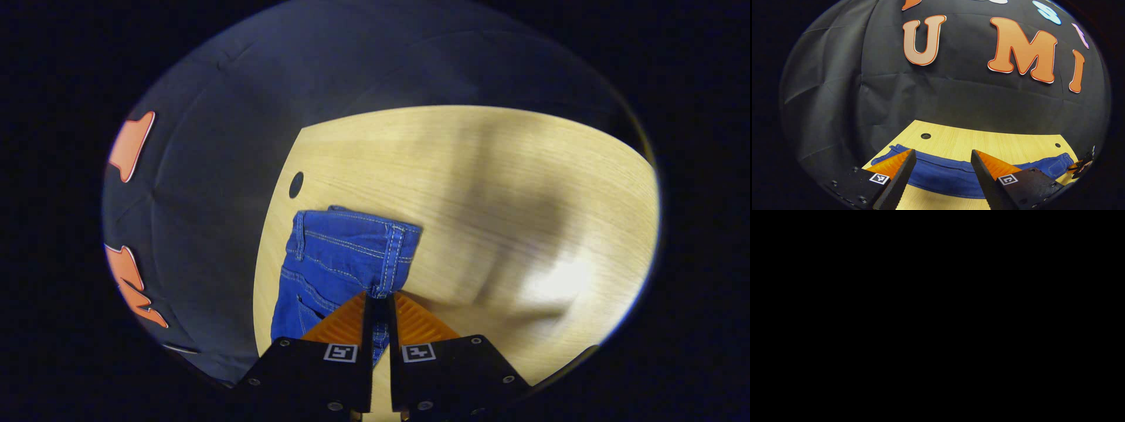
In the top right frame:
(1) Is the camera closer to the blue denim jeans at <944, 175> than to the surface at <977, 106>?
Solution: Yes
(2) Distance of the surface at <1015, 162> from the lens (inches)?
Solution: Around 13.8 in.
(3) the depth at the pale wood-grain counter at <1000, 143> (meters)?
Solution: 0.510 m.
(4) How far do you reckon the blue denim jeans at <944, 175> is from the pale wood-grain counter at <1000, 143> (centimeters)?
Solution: Just about 37.3 cm.
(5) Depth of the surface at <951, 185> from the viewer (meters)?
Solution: It's 0.274 m away.
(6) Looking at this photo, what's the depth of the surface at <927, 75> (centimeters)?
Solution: Depth: 55.1 cm.
